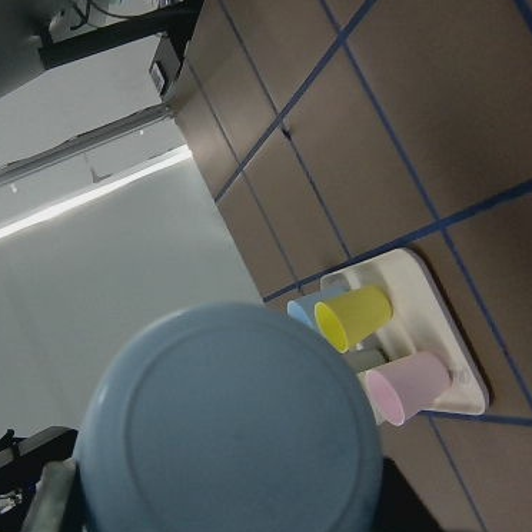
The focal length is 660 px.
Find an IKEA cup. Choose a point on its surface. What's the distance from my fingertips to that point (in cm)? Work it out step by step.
Where the fingertips would meet: pixel (218, 496), depth ≈ 16.0 cm
IKEA cup: pixel (348, 316), depth ≈ 90.1 cm
Forward = object depth - fingertip depth = 90.1 - 16.0 = 74.1 cm
Right of the fingertips ≈ 22.6 cm
Down from the fingertips ≈ 3.4 cm
Straight-line distance = sqrt(forward^2 + right^2 + down^2) = sqrt(74.1^2 + 22.6^2 + 3.4^2) = 77.5 cm
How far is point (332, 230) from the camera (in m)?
0.993
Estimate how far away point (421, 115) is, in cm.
68.9
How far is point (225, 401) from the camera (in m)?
0.137
